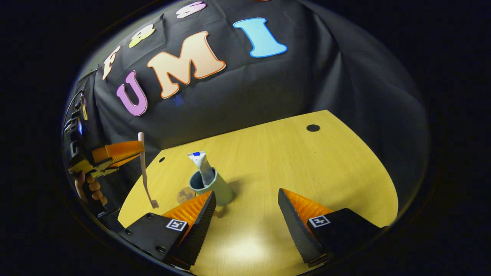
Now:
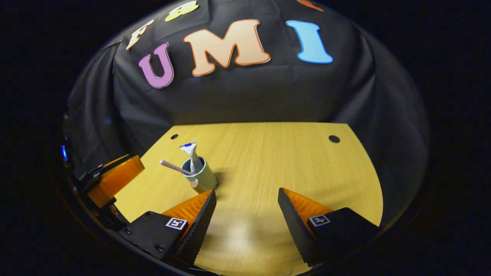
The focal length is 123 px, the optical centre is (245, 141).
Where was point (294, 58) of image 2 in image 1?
[248, 58]
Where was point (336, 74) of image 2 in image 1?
[296, 61]
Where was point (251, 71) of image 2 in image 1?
[212, 82]
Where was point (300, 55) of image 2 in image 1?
[252, 53]
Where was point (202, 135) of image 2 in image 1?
[184, 154]
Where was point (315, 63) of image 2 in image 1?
[269, 56]
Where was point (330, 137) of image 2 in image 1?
[309, 127]
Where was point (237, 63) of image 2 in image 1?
[197, 77]
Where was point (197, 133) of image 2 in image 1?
[180, 153]
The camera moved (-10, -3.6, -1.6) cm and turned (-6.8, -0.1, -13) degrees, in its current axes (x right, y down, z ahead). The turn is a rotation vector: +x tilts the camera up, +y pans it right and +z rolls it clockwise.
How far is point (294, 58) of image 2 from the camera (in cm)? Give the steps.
In image 1: (248, 58)
Lens distortion: too large to triangulate
Estimated depth ≈ 38.4 cm
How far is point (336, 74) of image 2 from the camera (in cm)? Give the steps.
In image 1: (296, 61)
Lens distortion: too large to triangulate
Estimated depth ≈ 36.6 cm
